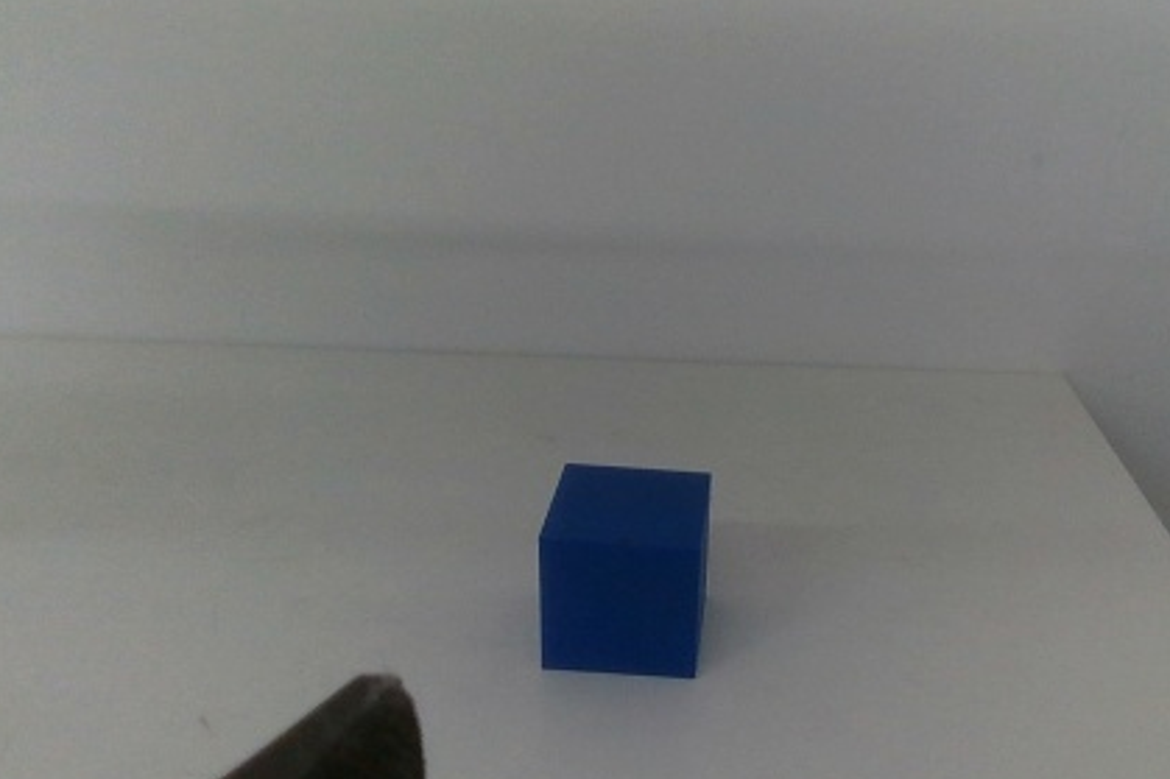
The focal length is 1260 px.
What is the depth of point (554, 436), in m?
0.571
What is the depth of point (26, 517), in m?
0.471
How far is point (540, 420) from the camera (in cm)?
58.5
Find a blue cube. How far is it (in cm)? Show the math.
Pixel: (624, 534)
Opposite edges: (615, 670), (628, 469)
Span in the image = sqrt((628 - 615)**2 + (670 - 469)**2) = 201 px
Physical span ~ 6.7 cm
Depth = focal length * physical span / span in the image = 1260 * 6.7 / 201 = 42.0 cm
